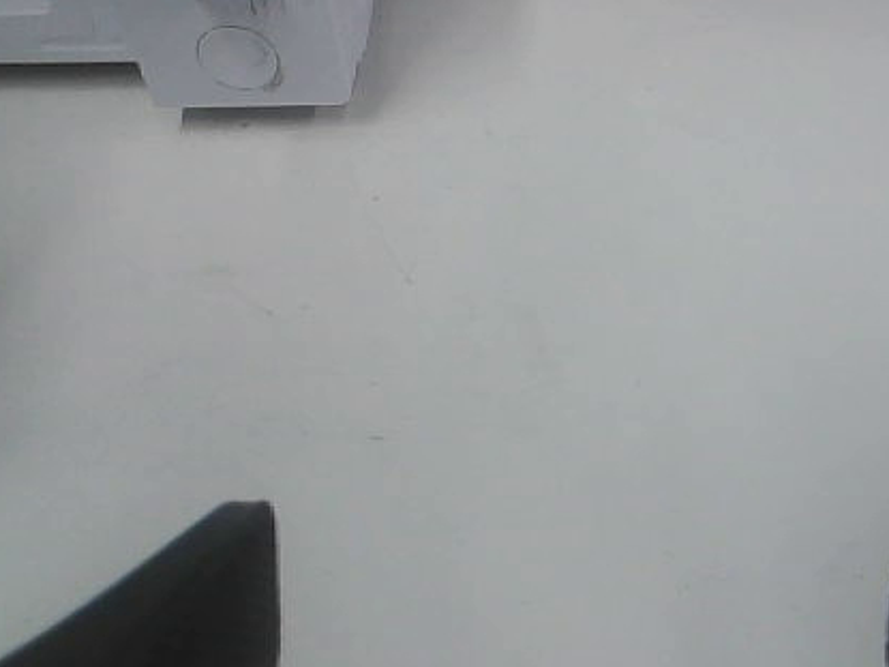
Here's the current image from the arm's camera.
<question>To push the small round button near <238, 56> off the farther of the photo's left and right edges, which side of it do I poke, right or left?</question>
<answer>left</answer>
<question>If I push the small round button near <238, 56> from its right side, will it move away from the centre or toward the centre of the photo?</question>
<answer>away from the centre</answer>
